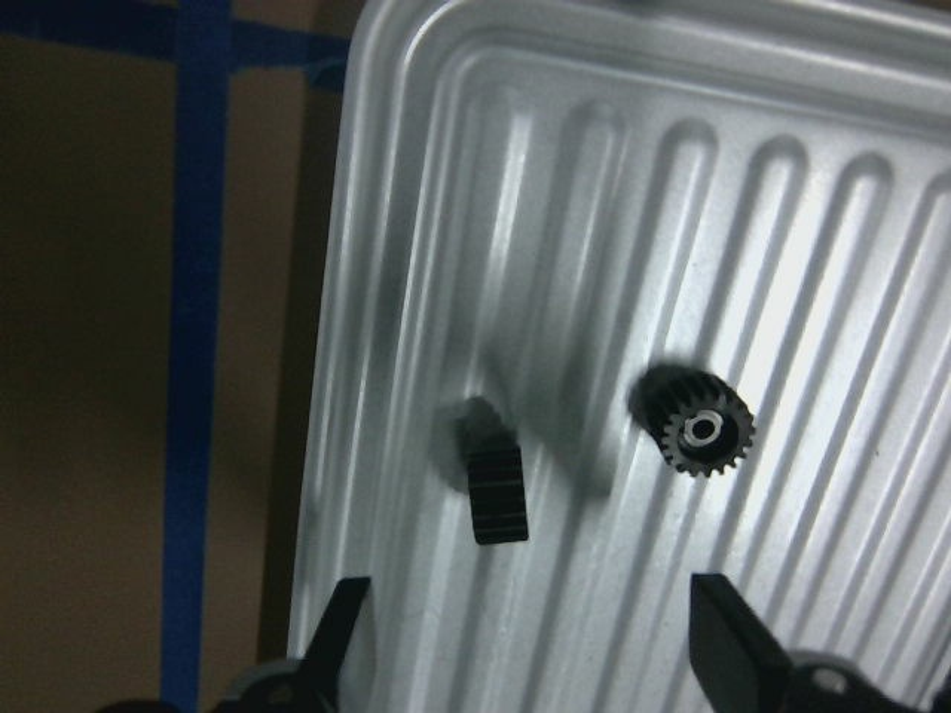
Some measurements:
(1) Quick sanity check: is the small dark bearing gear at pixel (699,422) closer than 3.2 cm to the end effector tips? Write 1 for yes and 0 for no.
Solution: 0
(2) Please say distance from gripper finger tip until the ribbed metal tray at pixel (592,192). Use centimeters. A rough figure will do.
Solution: 9 cm
